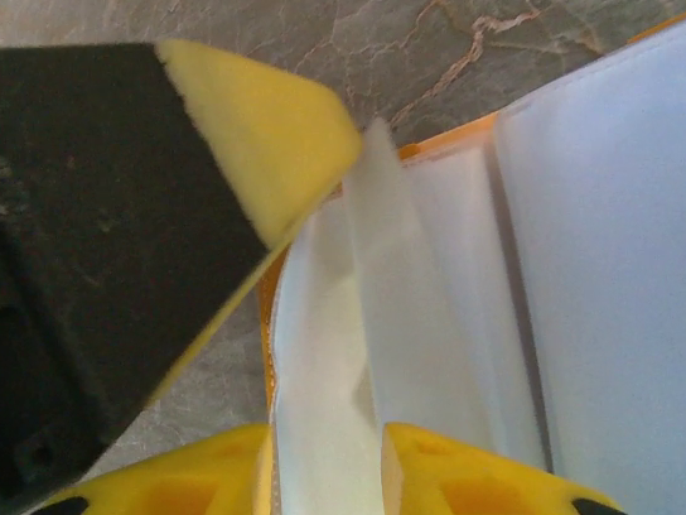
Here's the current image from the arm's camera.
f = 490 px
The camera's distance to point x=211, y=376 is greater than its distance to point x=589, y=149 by 7.6 cm.
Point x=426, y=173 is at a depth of 11.3 cm.
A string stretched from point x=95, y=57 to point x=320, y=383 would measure 8.9 cm.
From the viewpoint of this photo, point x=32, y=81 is 6.7 cm away.
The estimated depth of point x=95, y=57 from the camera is 7.0 cm.
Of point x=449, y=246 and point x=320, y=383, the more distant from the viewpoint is point x=320, y=383.
